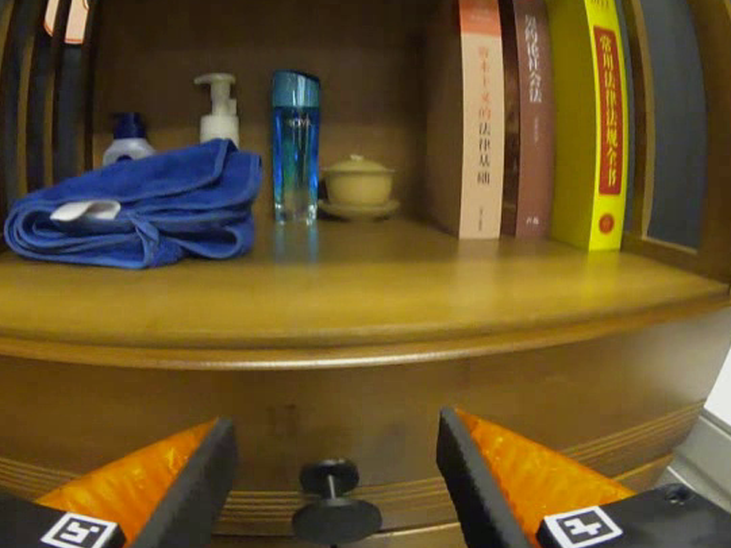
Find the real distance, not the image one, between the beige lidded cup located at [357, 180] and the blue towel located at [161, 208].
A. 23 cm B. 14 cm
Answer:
A. 23 cm
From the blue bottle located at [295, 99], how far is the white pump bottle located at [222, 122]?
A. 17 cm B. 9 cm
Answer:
B. 9 cm
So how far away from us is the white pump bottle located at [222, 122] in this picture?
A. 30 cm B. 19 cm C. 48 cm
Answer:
C. 48 cm
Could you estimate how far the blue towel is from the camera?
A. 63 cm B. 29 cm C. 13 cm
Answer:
B. 29 cm
